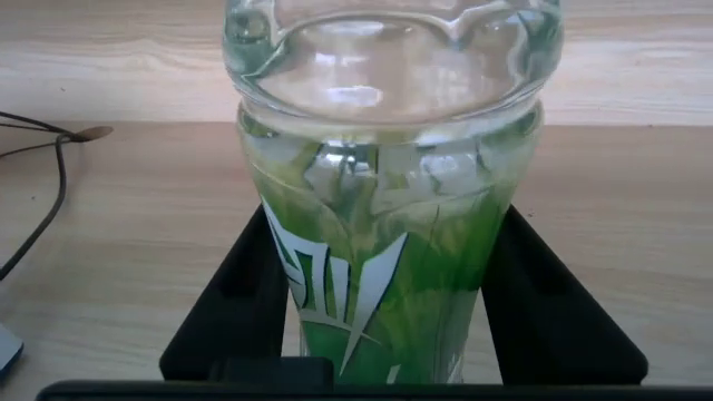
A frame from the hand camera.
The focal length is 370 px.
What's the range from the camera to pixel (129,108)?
Somewhere near 47.8 cm.
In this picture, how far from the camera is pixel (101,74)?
Looks like 45.9 cm.
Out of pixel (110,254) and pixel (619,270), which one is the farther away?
I think pixel (110,254).
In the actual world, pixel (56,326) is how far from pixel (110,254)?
Around 6.0 cm.
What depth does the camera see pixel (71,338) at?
Depth: 20.2 cm.
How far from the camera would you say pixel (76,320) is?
Maybe 21.2 cm.
